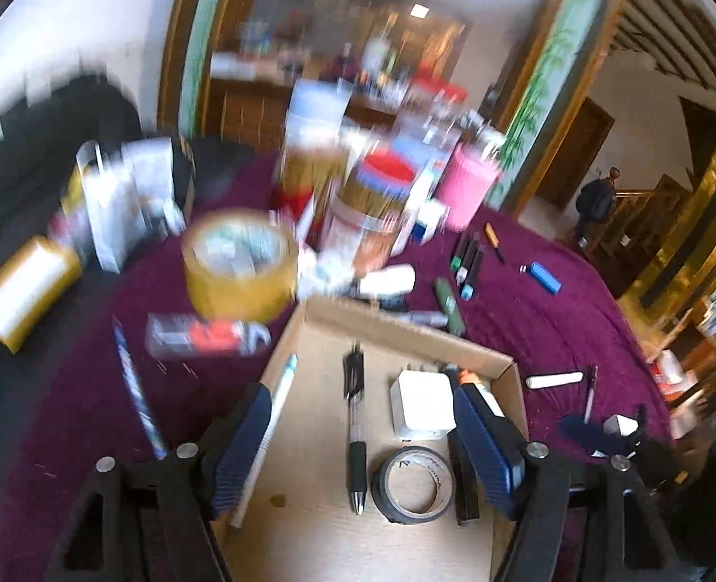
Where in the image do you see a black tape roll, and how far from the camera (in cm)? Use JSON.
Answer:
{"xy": [412, 484], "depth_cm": 19.4}

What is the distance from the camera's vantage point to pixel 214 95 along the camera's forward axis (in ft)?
3.364

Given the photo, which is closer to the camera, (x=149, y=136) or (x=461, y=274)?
(x=461, y=274)

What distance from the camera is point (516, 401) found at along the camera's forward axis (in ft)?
0.772

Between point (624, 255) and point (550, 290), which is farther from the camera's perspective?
point (624, 255)

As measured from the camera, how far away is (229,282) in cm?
23.2

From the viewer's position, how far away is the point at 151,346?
21.0 centimetres

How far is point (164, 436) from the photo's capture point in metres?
0.170

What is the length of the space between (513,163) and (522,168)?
4.9cm

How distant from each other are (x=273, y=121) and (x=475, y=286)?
43.10 inches

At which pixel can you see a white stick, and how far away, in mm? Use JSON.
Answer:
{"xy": [553, 379], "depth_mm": 316}

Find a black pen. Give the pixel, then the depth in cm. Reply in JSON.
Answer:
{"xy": [355, 418], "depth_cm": 22.5}

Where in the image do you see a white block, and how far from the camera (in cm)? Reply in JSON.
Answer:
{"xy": [423, 408], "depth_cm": 22.1}

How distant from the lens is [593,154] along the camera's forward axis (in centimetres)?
354.5

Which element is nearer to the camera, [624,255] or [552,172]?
[624,255]

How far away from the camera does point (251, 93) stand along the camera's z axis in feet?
3.342

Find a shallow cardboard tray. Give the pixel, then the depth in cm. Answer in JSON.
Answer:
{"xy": [400, 325], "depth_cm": 26.3}

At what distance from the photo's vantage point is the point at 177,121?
47.73 inches

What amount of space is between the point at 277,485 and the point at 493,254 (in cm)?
49.8

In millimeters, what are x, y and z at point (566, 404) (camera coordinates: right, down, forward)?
(260, 139, 303)

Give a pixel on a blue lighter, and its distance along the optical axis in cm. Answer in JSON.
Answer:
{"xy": [546, 277], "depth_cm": 50.1}

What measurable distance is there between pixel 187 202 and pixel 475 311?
3.011 ft

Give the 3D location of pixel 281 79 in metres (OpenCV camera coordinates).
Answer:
(-0.299, -0.833, 0.979)
